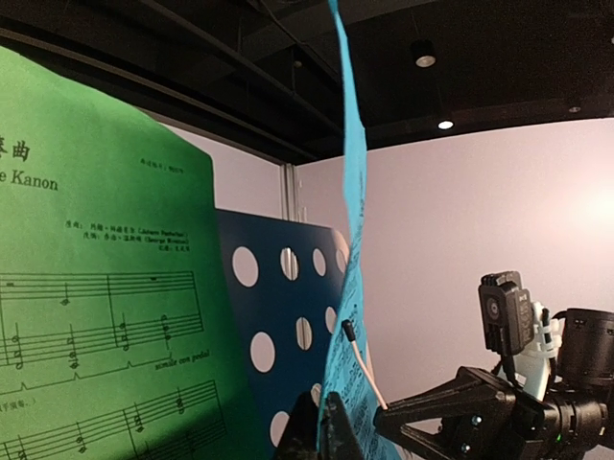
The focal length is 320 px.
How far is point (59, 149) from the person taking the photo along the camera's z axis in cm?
7.2

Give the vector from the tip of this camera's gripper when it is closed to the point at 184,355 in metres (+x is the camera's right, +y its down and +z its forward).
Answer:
(-0.047, -0.012, 0.010)

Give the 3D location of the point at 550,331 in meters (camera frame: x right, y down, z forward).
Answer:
(0.153, 0.059, 0.167)

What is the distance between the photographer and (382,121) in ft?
12.06

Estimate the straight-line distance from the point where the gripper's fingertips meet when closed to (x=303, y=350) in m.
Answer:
0.09

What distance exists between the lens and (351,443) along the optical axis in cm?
6.5

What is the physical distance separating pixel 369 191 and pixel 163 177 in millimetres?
658

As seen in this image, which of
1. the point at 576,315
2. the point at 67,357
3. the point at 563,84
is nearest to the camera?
the point at 67,357

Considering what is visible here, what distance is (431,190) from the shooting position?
0.67 meters

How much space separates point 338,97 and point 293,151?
847mm

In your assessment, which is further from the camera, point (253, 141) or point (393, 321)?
point (253, 141)

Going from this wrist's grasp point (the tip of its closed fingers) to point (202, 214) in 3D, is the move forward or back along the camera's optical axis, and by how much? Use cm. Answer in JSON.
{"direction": "forward", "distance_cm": 3.5}

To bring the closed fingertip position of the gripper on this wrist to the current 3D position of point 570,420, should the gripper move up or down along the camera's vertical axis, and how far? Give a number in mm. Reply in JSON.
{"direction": "down", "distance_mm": 74}

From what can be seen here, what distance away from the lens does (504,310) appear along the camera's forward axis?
180mm

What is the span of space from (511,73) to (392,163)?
270.0 cm

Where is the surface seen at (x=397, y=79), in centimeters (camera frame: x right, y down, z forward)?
(80.3, -156.9, 282.2)

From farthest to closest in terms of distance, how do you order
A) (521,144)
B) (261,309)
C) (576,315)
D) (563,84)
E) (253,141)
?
(253,141), (563,84), (521,144), (576,315), (261,309)

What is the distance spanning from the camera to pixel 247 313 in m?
0.15

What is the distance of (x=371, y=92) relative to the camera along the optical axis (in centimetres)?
310.8

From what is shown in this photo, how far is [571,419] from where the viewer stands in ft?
0.51

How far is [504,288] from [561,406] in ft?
0.33

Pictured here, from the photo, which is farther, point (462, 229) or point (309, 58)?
point (309, 58)

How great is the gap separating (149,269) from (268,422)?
93 mm

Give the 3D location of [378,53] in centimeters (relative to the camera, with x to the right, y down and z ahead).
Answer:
(54.9, -162.4, 245.9)

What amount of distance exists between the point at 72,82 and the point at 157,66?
3025mm

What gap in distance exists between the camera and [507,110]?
2935mm

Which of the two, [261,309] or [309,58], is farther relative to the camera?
[309,58]
